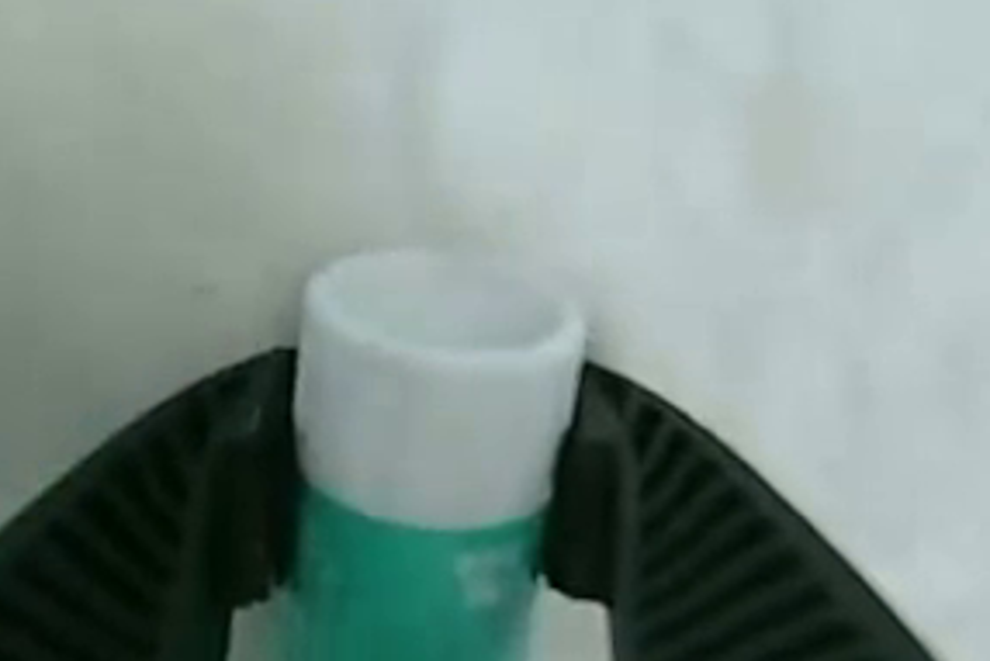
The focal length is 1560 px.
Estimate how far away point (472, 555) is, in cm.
11.9
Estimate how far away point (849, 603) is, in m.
0.101
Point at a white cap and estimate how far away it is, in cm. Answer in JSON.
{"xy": [437, 382], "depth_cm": 11.3}
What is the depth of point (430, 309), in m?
0.119
